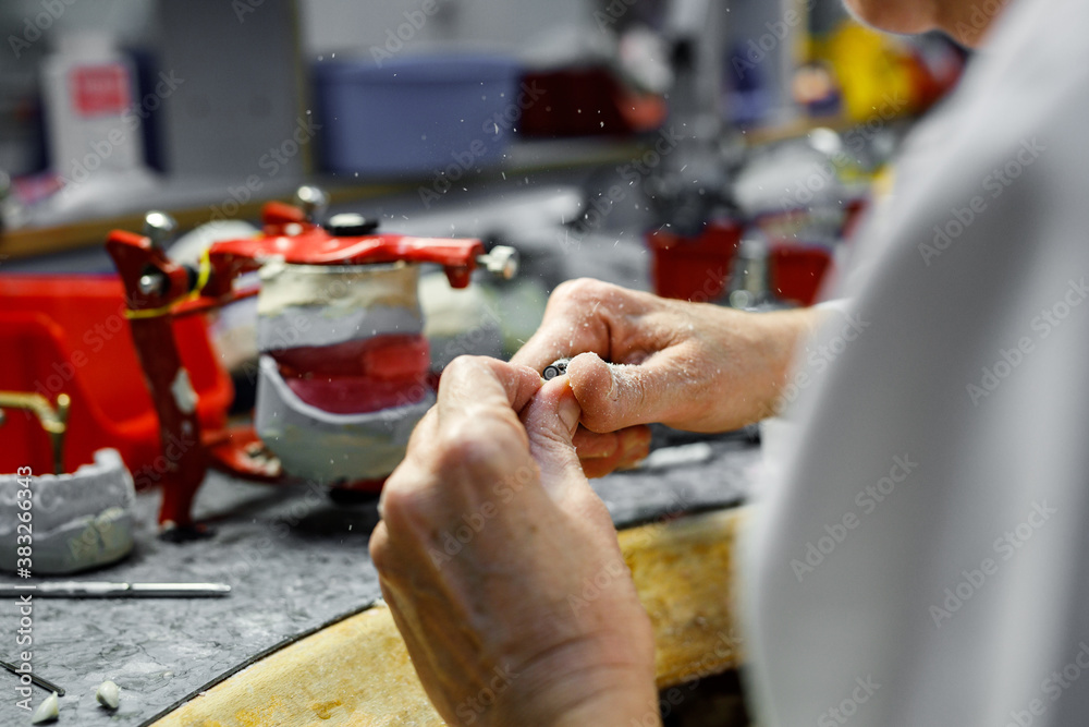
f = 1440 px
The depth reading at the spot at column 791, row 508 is 37.8 centimetres.
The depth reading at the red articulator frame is 58.1 centimetres.
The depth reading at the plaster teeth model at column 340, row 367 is 55.7 centimetres.
